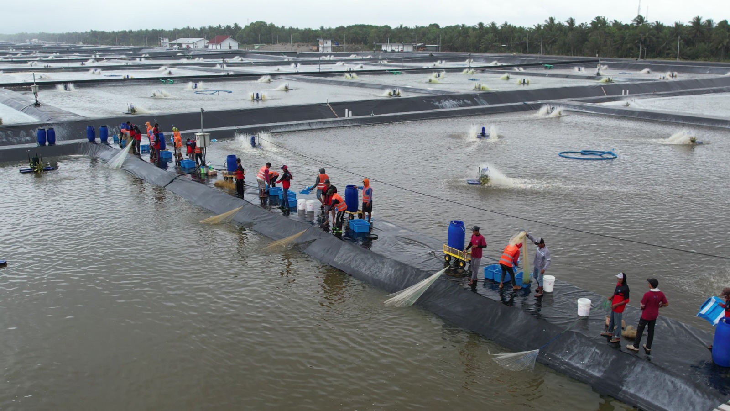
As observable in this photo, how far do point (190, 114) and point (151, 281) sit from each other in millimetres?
22101

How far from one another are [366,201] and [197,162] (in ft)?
33.7

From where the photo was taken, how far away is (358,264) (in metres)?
15.1

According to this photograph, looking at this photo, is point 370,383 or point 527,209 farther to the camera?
point 527,209

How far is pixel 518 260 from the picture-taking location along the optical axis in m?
13.7

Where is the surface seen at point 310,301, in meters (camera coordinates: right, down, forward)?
(-1.27, 2.22, 13.47)

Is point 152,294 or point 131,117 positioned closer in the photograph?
point 152,294

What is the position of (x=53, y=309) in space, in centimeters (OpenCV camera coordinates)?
(-699, 233, 1307)

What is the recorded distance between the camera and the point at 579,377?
10320 mm

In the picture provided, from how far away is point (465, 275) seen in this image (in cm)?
1347

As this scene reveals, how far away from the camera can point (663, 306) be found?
9.45 m

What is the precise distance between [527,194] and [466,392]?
1210 centimetres

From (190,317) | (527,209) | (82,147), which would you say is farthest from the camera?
(82,147)

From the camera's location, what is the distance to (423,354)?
1127cm

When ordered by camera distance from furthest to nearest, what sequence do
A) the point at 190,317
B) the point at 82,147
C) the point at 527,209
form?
the point at 82,147
the point at 527,209
the point at 190,317

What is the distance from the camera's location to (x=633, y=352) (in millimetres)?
10000

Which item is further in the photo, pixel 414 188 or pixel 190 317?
pixel 414 188

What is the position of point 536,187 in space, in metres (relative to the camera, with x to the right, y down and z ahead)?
(6.44, -0.69, 21.86)

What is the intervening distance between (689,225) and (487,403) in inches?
444

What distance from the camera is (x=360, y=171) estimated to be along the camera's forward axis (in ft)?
79.3

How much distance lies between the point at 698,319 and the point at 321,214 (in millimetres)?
10548

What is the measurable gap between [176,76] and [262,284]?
5208cm

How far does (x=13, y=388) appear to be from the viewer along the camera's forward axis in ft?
33.3
